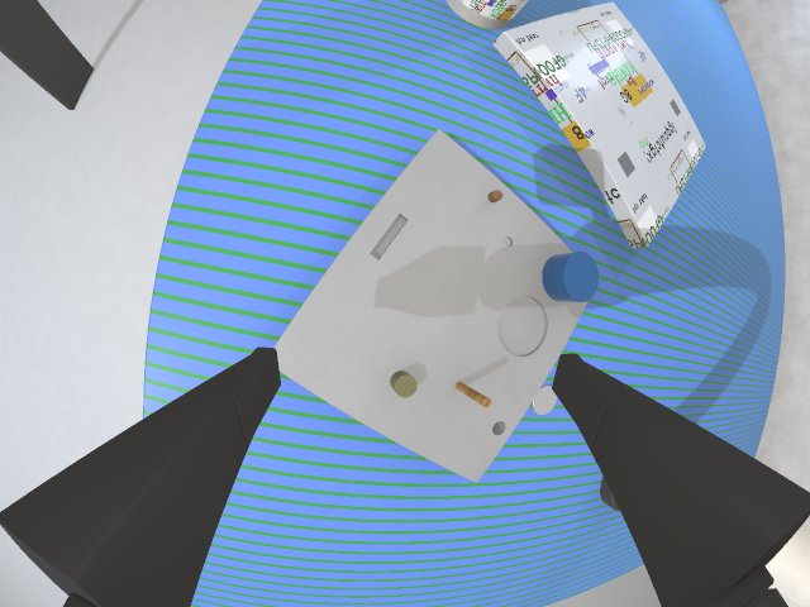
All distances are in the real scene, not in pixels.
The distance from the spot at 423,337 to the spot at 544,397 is 127 mm.
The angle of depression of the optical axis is 75°.
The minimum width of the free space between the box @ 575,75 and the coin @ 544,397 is 159 mm.
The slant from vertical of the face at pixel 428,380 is 90°.
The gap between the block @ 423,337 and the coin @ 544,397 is 16 mm.
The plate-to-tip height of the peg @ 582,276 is 23 mm.
